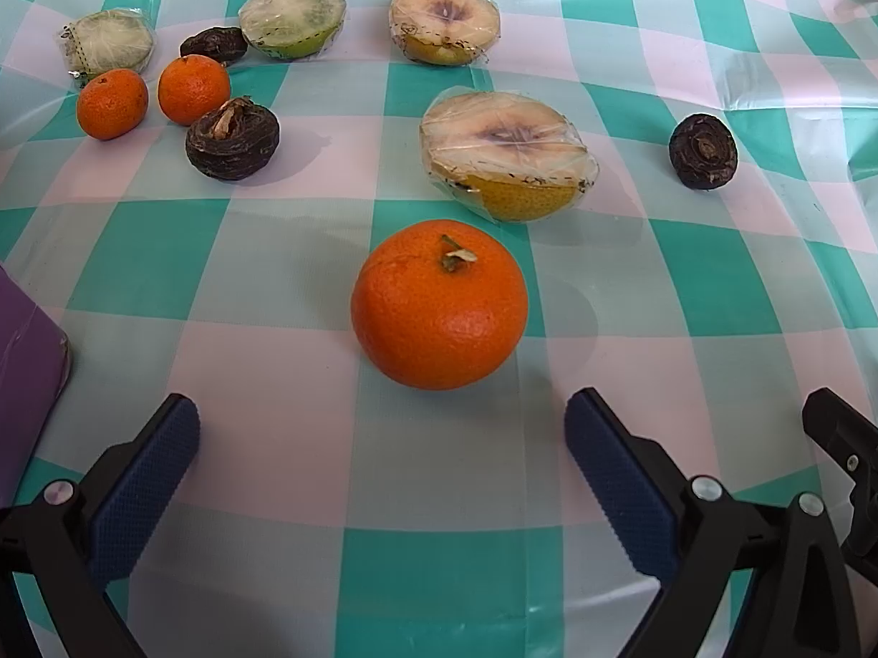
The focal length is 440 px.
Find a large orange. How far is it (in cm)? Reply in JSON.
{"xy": [438, 296], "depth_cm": 9.6}
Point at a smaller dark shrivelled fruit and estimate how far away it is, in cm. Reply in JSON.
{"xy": [231, 141], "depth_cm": 15.9}
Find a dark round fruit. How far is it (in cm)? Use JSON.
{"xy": [705, 157], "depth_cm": 16.1}
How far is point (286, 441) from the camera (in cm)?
11.1
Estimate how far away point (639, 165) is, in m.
0.180
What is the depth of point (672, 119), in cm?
20.7
